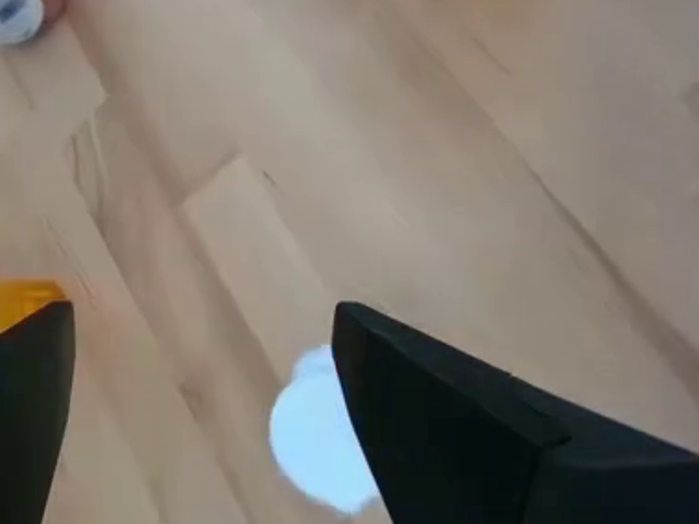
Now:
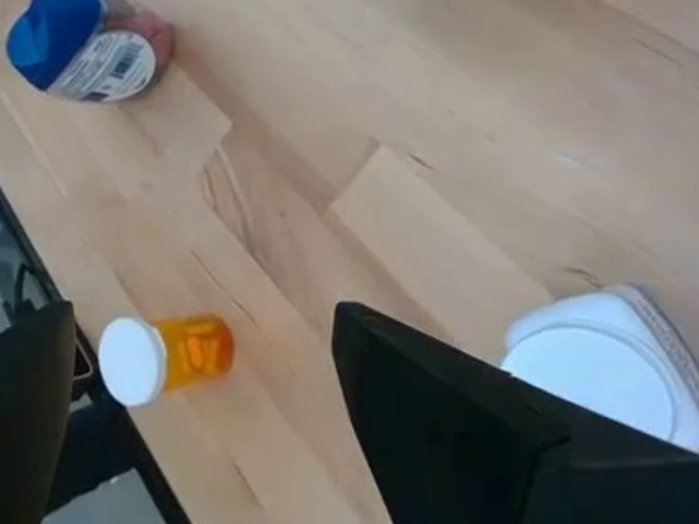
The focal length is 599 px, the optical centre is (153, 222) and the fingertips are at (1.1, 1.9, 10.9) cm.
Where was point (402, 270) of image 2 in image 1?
[234, 278]
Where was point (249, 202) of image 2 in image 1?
[110, 179]
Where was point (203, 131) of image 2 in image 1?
[79, 97]
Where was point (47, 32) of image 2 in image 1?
out of view
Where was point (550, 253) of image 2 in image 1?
[359, 285]
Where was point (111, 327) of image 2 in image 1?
out of view
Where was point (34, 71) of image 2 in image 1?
out of view
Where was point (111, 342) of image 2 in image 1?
out of view
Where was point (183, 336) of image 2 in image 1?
[20, 298]
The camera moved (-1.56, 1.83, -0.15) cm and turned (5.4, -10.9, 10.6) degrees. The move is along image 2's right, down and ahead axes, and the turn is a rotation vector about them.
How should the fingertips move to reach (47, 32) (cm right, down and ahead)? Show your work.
Match in image 1: out of view, so can't triangulate
Estimated depth ≈ 32.9 cm
Right of the camera = (x − centre x) × depth / focal length = (47 − 153) × 32.9 / 599 = -5.8 cm
Down from the camera = (y − centre y) × depth / focal length = (32 − 222) × 32.9 / 599 = -10.4 cm
Offset = (right, down, depth) − fingertips = (-5.8, -10.4, 32.9) − (1.1, 1.9, 10.9) = (-6.9, -12.3, 22.0) cm
If I closed now, would that point be between the fingertips? no
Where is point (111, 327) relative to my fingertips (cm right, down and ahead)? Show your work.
Match in image 1: out of view, so can't triangulate
Estimated depth ≈ 31.9 cm
Right of the camera = (x − centre x) × depth / focal length = (111 − 153) × 31.9 / 599 = -2.2 cm
Down from the camera = (y − centre y) × depth / focal length = (327 − 222) × 31.9 / 599 = 5.6 cm
Offset = (right, down, depth) − fingertips = (-2.2, 5.6, 31.9) − (1.1, 1.9, 10.9) = (-3.3, 3.7, 21.0) cm
If I closed now, would that point be between the fingertips? no
